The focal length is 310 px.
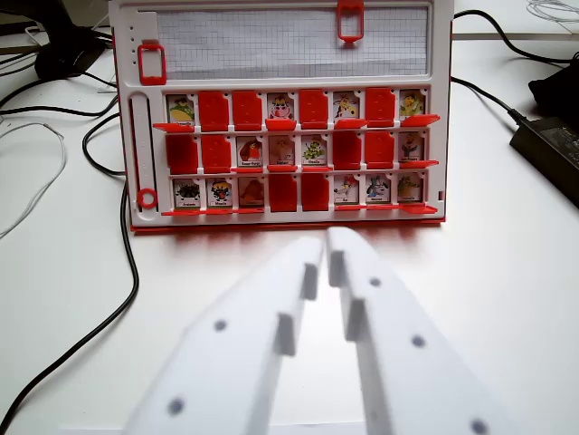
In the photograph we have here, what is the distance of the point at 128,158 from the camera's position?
0.294 metres

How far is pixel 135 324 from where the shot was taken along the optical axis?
0.251 metres

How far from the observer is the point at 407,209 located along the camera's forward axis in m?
0.293

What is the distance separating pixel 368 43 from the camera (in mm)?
288

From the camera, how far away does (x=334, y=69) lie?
0.291m

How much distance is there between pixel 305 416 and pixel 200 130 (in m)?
0.247

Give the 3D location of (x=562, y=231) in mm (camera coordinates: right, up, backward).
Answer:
(268, -23, -311)

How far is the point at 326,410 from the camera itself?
21.7 cm

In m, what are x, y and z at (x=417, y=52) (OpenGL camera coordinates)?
(0.115, 0.145, -0.291)

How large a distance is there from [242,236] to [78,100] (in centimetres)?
35.2

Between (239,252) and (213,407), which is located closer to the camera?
(213,407)

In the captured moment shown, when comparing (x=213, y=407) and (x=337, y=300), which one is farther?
(x=337, y=300)

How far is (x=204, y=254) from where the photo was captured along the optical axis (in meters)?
0.294

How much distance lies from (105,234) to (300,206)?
192mm

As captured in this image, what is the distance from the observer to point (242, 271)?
28.3cm

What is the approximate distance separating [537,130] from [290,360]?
372 mm

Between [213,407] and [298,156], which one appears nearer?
[213,407]

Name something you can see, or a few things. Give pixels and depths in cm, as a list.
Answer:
- black power adapter (552,149): 34.6 cm
